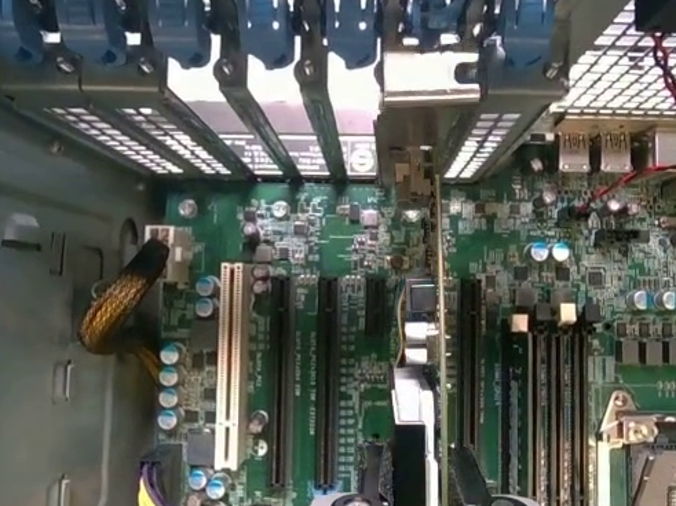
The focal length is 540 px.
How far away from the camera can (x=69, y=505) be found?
0.19 metres

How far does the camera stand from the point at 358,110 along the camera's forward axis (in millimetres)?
158

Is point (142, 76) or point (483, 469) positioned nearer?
point (142, 76)

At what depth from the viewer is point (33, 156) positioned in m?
0.17

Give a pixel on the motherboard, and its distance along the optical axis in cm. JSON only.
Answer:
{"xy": [349, 238], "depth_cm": 24.3}

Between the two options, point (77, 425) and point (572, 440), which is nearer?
point (77, 425)

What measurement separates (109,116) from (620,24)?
14.3 cm

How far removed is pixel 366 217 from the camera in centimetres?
24.3

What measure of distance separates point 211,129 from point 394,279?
104 millimetres

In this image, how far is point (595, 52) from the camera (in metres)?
0.15

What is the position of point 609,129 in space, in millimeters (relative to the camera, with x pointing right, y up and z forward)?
(113, 51, 218)

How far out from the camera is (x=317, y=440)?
0.770 feet

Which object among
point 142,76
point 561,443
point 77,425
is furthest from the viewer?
point 561,443

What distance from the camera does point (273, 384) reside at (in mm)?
238

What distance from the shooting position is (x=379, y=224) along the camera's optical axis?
0.796 ft

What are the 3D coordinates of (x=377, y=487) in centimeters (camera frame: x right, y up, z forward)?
(0.9, -5.2, 11.8)

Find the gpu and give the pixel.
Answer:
[413,403]

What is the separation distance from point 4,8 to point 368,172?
13.9 cm

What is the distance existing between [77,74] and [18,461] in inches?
4.42
